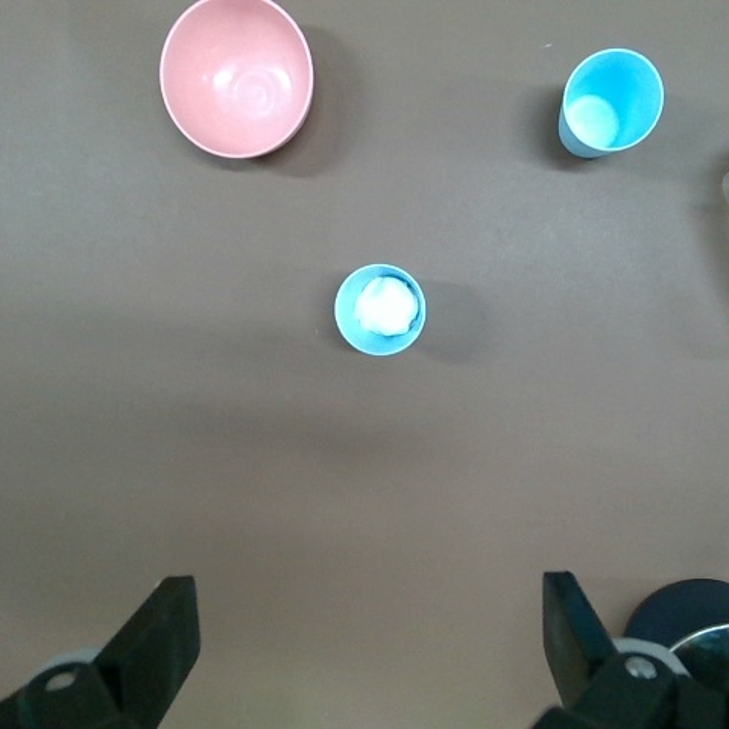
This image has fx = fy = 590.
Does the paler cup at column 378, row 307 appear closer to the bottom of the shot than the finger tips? no
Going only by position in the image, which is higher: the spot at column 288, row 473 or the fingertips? the spot at column 288, row 473
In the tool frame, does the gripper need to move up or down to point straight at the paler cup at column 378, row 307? up
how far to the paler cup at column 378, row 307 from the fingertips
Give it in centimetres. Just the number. 40.5
